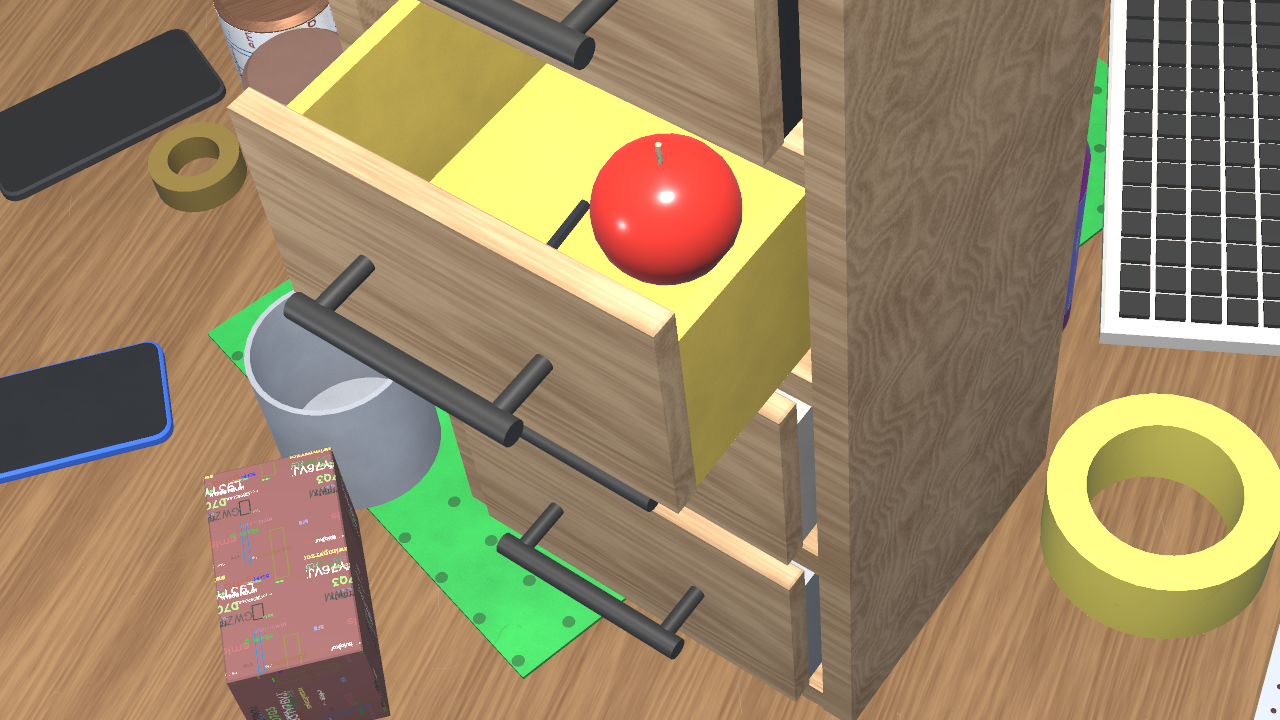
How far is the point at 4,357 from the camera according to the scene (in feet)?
3.86

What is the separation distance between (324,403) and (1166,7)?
55.9 cm

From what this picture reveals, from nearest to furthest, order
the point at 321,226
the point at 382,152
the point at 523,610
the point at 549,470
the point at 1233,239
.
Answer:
the point at 321,226 < the point at 382,152 < the point at 549,470 < the point at 523,610 < the point at 1233,239

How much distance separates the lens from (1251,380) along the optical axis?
1.09m

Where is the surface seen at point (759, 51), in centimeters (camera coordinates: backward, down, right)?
(-62.8, -9.5, 3.7)

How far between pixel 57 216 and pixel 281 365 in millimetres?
237

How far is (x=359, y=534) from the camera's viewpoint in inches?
42.42

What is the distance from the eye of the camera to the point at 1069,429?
102.7cm

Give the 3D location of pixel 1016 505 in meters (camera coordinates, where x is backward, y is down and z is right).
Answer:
(-1.060, 0.076, 0.196)

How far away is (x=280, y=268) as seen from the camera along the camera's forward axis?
1.20 metres

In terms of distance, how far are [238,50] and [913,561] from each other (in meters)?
0.51

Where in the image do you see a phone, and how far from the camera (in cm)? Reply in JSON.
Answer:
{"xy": [103, 112], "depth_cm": 127.6}

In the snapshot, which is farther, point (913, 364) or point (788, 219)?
point (913, 364)

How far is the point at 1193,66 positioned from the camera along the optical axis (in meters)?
1.21

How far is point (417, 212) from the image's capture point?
0.70 meters

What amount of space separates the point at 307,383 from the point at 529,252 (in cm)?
46.5

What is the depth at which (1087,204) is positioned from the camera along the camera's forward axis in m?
1.17

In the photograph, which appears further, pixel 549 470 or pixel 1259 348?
pixel 1259 348
